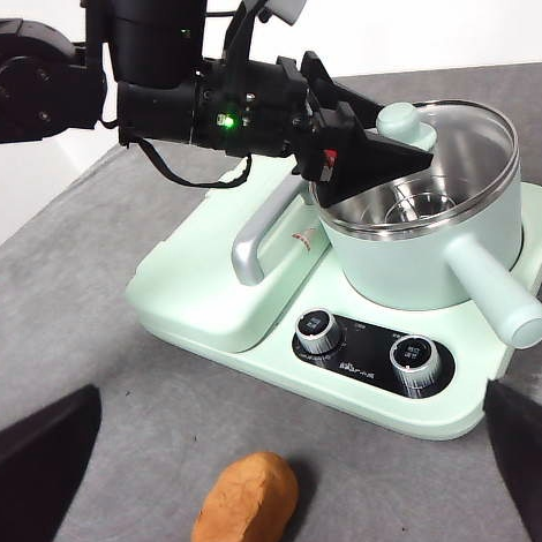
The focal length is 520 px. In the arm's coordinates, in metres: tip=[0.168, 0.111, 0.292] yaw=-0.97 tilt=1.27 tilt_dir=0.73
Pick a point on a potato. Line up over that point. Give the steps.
Potato: at (246, 504)
Where the gripper would land: below the picture
Error right in the picture ≈ -0.122 m
Error up in the picture ≈ 0.100 m
Picture right, in the arm's axes = (cos(yaw), sin(yaw)) = (cos(-0.97), sin(-0.97)) = (0.565, -0.825)
Picture up, in the arm's axes = (-sin(yaw), cos(yaw)) = (0.825, 0.565)
Move = error right · picture right + error up · picture up = -0.122 · (0.565, -0.825) + 0.100 · (0.825, 0.565) = (0.014, 0.157) m
Goal = tip + move = (0.168, 0.111) + (0.014, 0.157) = (0.182, 0.268) m
Length of the move = √(0.014² + 0.157²) = 0.158 m
Lined up before moving (within 0.02 m)? 0.158 ≥ 0.02, so no
